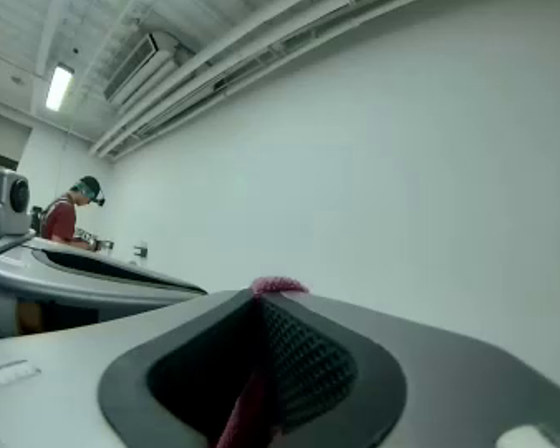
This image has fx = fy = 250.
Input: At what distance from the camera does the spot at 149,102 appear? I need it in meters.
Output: Estimated at 2.120 meters.
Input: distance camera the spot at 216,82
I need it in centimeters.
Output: Roughly 198.6 centimeters from the viewpoint.
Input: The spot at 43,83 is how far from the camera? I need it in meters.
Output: I'd say 2.033 meters.
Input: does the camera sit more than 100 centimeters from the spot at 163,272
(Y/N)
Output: Y
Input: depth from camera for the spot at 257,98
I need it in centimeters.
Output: Close to 185.8 centimeters.
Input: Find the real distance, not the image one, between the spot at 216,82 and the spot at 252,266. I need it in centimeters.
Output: They're about 165.0 centimeters apart.
